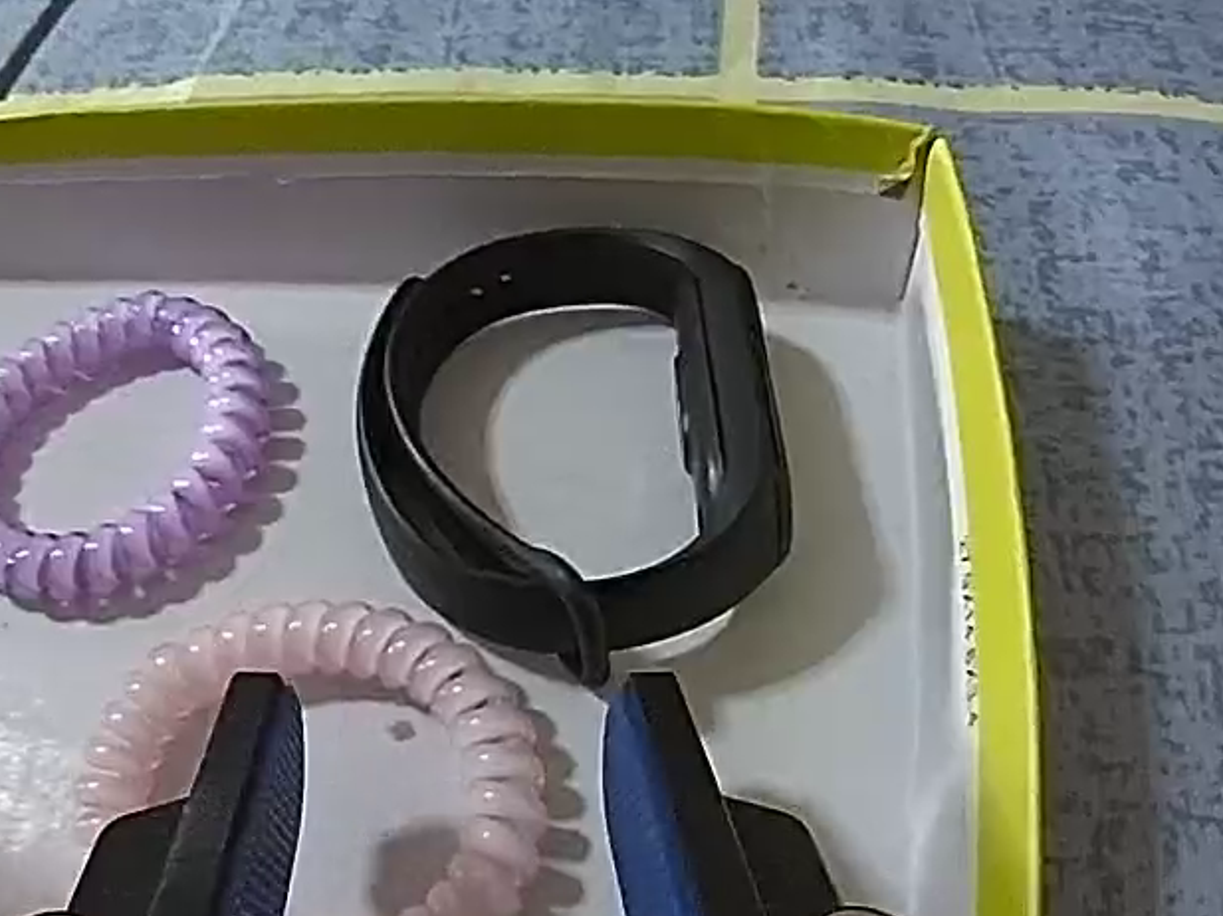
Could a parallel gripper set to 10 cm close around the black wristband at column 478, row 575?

yes

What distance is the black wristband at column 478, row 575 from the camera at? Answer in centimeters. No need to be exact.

The distance from the camera to the black wristband at column 478, row 575 is 14 cm.

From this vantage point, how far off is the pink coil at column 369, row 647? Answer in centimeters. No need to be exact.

The distance between the lens and the pink coil at column 369, row 647 is 15 cm.

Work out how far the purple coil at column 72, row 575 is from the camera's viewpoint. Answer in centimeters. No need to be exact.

Looking through the camera, the purple coil at column 72, row 575 is about 16 cm away.

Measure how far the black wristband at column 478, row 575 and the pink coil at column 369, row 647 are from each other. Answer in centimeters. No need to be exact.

Taking depth into account, the black wristband at column 478, row 575 and the pink coil at column 369, row 647 are 2 cm apart.

